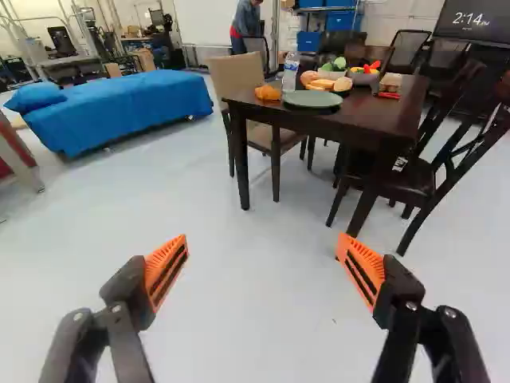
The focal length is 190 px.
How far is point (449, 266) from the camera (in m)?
1.05
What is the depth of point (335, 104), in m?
0.75
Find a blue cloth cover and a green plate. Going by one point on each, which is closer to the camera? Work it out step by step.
Blue cloth cover: pixel (103, 111), depth ≈ 178.1 cm
Green plate: pixel (305, 99), depth ≈ 83.6 cm
Depths: 83.6 < 178.1
Closer: green plate
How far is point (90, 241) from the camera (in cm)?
120.6
